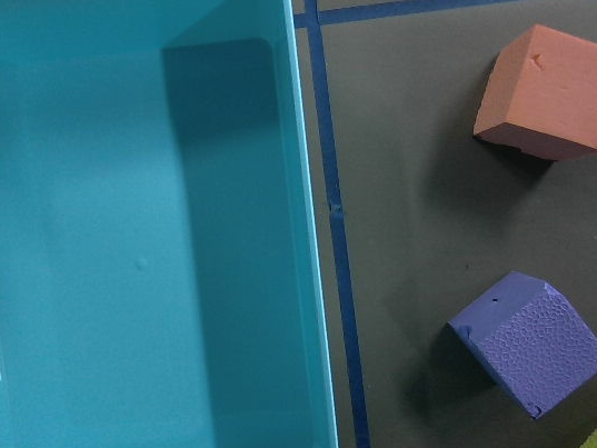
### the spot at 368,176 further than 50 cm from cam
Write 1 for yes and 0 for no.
0

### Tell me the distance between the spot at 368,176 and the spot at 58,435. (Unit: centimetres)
roughly 29.5 cm

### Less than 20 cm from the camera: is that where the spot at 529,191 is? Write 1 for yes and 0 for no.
0

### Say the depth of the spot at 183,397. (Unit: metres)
roughly 0.373 m

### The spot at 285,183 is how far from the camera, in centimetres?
roughly 36.8 cm

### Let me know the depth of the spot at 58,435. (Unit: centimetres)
roughly 37.2 cm

